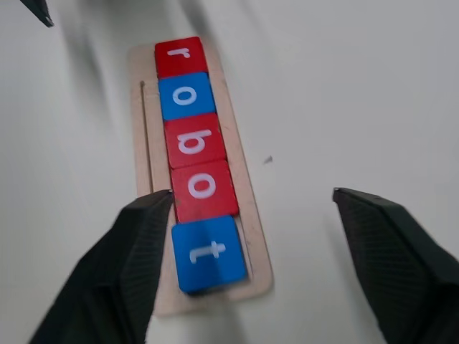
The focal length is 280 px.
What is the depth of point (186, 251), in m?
0.14
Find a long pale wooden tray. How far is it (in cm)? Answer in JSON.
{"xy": [152, 168], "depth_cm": 16.5}
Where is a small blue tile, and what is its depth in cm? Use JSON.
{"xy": [209, 258], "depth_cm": 13.5}
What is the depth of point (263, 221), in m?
0.16
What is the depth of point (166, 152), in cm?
16.7
